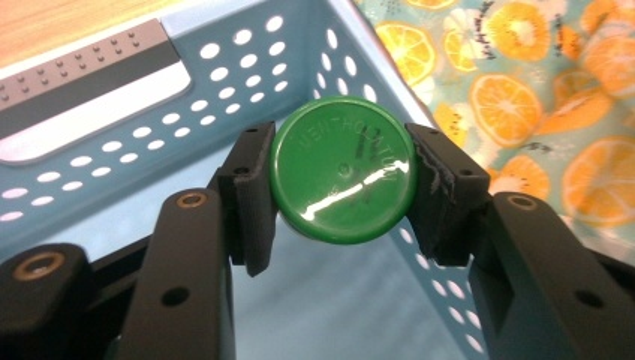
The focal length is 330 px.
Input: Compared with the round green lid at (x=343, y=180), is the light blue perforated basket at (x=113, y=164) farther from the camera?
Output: yes
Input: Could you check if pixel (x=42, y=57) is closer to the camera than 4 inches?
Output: no
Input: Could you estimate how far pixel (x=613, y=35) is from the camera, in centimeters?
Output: 17.8 centimeters or so.
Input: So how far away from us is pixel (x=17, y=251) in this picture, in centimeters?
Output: Maybe 16.8 centimeters.
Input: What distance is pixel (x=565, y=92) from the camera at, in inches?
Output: Around 8.6 inches.
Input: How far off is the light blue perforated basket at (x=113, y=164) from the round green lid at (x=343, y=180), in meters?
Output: Close to 0.138 meters.
